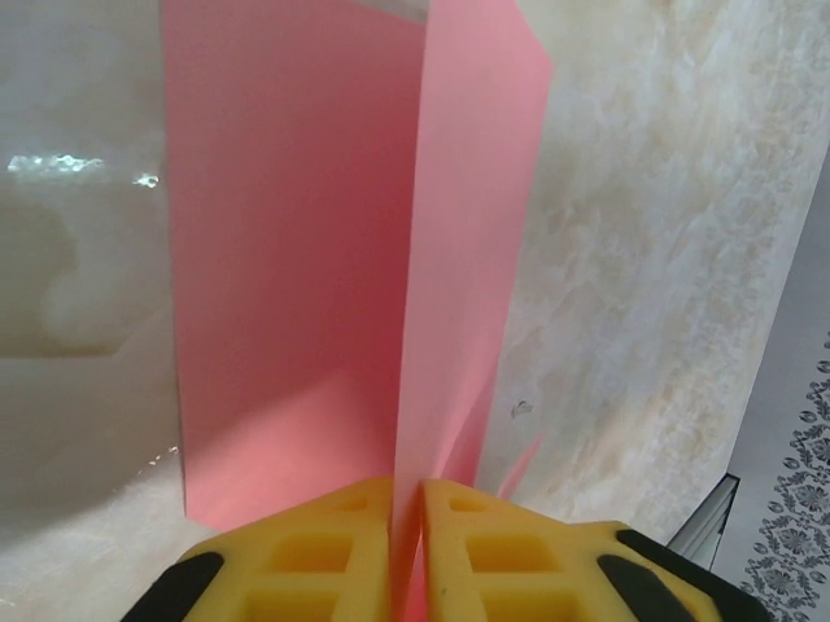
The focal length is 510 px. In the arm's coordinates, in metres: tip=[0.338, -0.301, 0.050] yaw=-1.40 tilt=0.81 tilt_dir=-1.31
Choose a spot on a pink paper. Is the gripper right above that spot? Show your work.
Pink paper: at (488, 70)
Going straight down, the gripper lands at: (311, 432)
Error right in the picture ≈ 0.056 m
Error up in the picture ≈ 0.076 m
Picture right, in the arm's axes = (cos(yaw), sin(yaw)) = (cos(-1.40), sin(-1.40)) = (0.170, -0.985)
Picture up, in the arm's axes = (-sin(yaw), cos(yaw)) = (0.985, 0.170)
Move = error right * picture right + error up * picture up = 0.056 * (0.170, -0.985) + 0.076 * (0.985, 0.170) = (0.084, -0.042) m
Target = tip + move = (0.338, -0.301) + (0.084, -0.042) = (0.422, -0.343) m
Distance to move = sqrt(0.084^2 + (-0.042)^2) = 0.094 m
Lined up (within 0.02 m)? 0.094 >= 0.02, so no
